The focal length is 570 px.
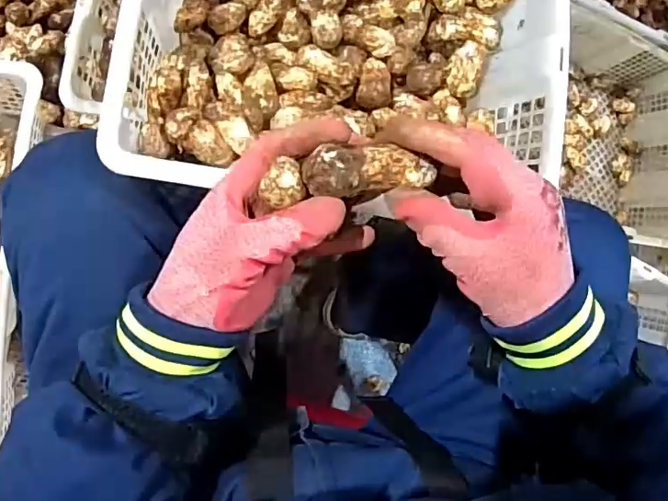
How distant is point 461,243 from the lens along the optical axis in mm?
288

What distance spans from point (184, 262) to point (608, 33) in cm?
87.0

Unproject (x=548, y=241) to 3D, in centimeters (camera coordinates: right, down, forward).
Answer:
(11.0, -0.5, 27.4)

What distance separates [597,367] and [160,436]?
24.2 centimetres

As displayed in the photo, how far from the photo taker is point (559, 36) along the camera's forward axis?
434 millimetres

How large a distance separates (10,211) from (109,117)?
111 millimetres

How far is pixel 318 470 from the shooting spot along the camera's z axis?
368 mm

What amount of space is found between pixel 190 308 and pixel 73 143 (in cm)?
18.4

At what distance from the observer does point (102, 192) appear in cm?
38.0

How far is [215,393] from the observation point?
0.304 metres

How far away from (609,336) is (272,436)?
24.2cm

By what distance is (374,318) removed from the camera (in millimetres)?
724

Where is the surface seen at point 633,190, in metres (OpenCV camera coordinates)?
(0.583, -0.119, 0.988)

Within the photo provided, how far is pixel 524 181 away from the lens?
27.3 centimetres

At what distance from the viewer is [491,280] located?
0.285 meters

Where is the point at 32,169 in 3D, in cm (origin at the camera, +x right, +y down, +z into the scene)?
(-22.0, -6.0, 36.9)

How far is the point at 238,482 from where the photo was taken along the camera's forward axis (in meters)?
0.358
